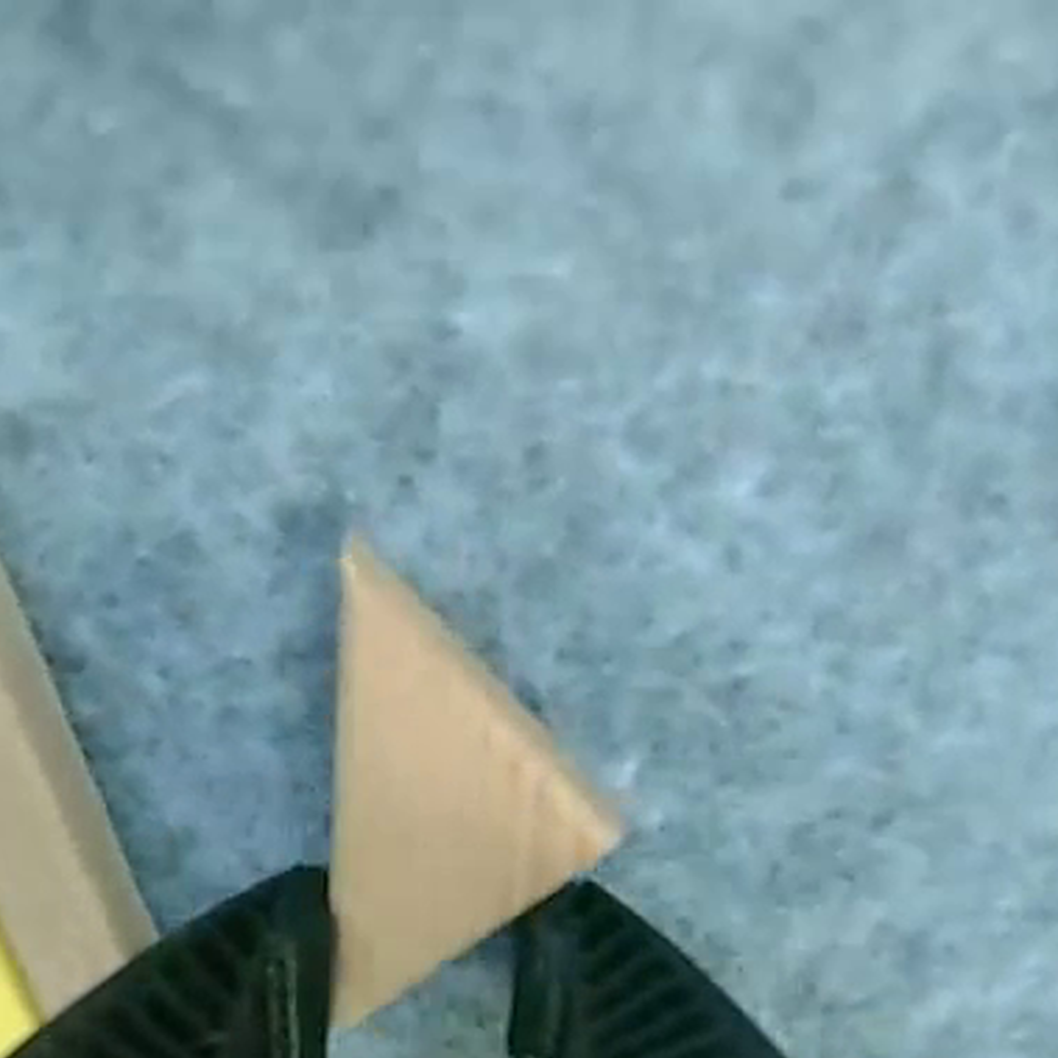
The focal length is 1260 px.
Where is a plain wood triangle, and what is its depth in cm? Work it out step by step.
Position in the image: (464, 816)
Edges: (336, 780), (582, 780)
Size in pixels = 582 − 336 = 246 px
Actual size ≈ 2.1 cm
Distance from the camera = focal length × actual size ÷ size in pixels = 1260 × 2.1 ÷ 246 = 10.8 cm
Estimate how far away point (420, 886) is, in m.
0.108
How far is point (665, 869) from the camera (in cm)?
11.9
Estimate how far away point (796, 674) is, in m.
0.110
